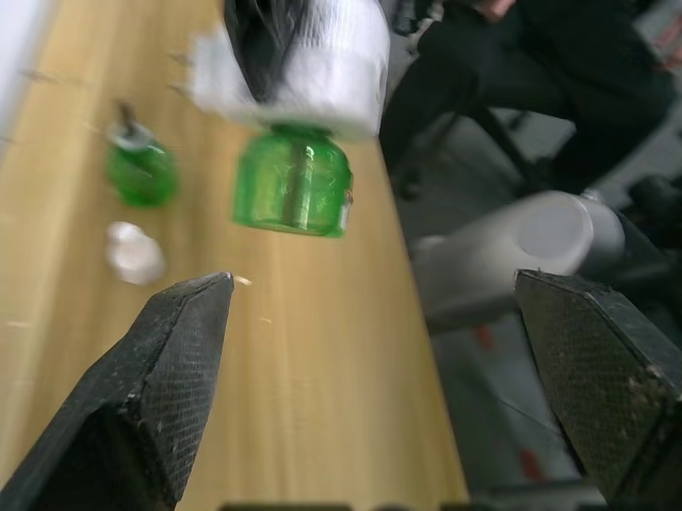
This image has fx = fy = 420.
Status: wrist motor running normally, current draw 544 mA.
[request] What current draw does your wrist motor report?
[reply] My wrist motor reports a current draw of 544 mA.
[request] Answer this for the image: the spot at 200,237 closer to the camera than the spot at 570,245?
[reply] Yep.
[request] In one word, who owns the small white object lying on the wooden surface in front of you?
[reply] Unknown
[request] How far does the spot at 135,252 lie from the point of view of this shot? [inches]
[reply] ~10.1 inches.
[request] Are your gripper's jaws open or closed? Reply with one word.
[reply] Open
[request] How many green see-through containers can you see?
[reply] Two green containers
